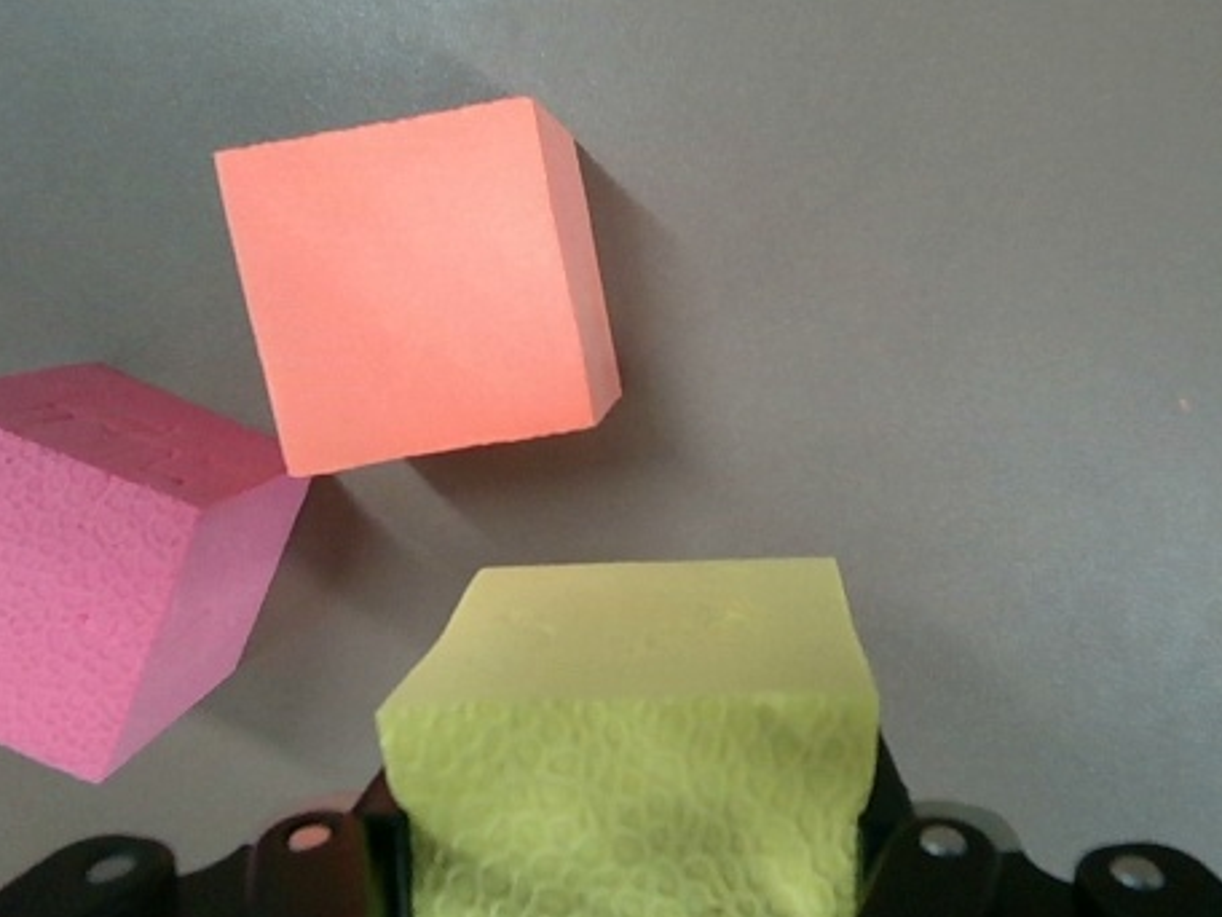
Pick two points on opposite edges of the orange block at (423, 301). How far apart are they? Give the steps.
True size ≈ 6.1 cm
Endpoints: (390, 122), (451, 452)
Size in pixels = √((451 - 390)² + (452 - 122)²) = 336 px
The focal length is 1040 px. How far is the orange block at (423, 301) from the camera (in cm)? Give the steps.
Distance from the camera = focal length · true size / size in pixels = 1040 · 6.1 / 336 = 18.9 cm
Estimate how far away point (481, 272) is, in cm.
19.1
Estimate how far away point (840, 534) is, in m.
0.256
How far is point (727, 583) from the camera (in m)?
0.160
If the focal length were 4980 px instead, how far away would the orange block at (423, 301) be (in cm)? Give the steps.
Distance from the camera = focal length · true size / size in pixels = 4980 · 6.1 / 336 = 90.4 cm
